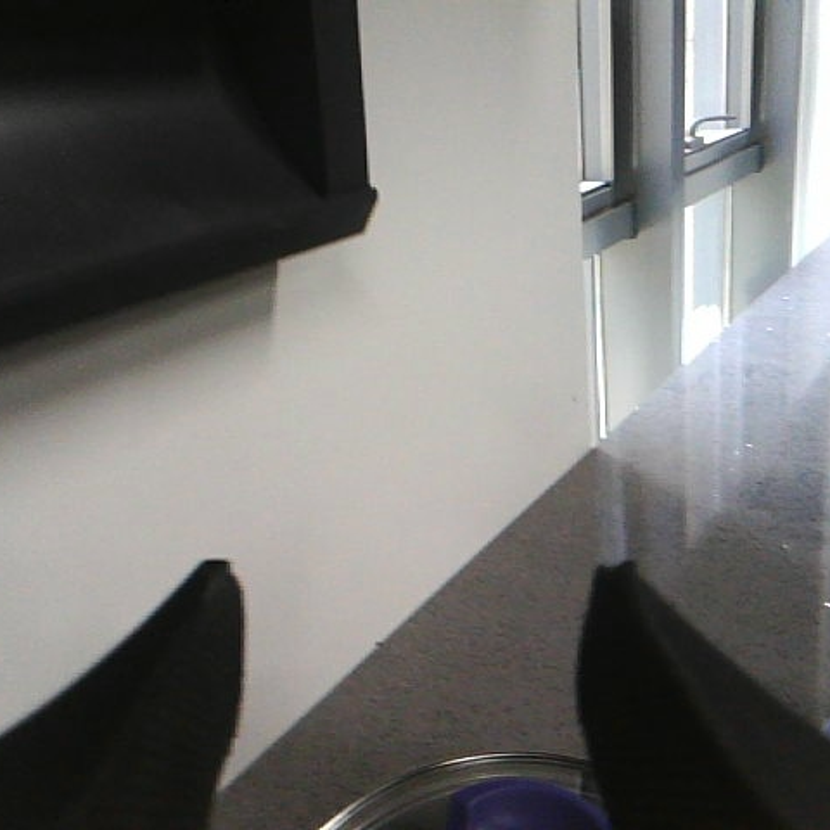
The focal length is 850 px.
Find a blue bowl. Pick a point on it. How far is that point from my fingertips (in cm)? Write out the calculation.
Where the fingertips would meet: pixel (416, 622), depth ≈ 11.6 cm
Blue bowl: pixel (505, 803), depth ≈ 24.3 cm
Forward = object depth − fingertip depth = 24.3 − 11.6 = 12.7 cm
Right of the fingertips ≈ 2.5 cm
Down from the fingertips ≈ 8.6 cm
Distance = √(forward² + right² + down²) = √(12.7² + 2.5² + 8.6²) = 15.5 cm
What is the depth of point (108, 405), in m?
0.39
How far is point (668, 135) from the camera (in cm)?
153.1
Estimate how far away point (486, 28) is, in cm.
59.1
